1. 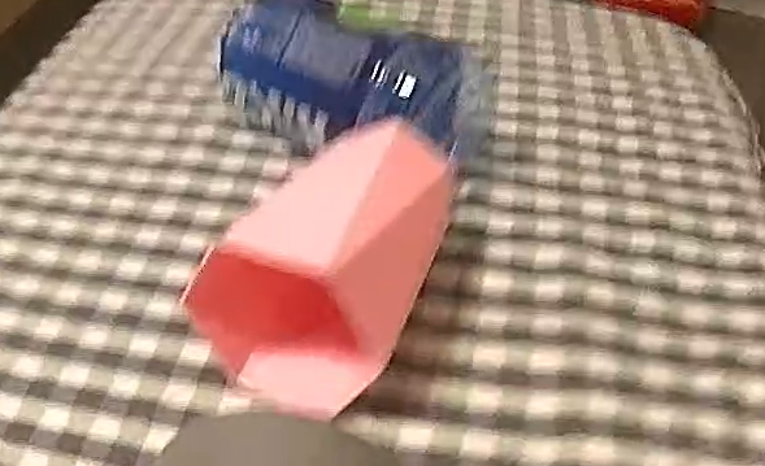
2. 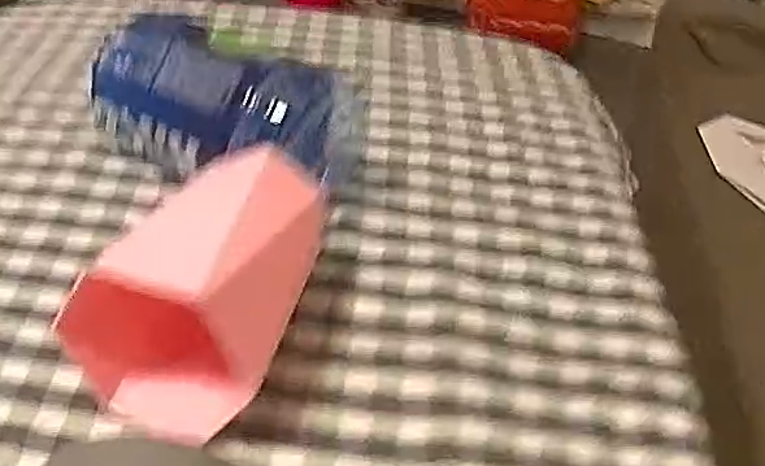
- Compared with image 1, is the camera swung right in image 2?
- Yes
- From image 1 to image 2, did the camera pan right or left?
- Right
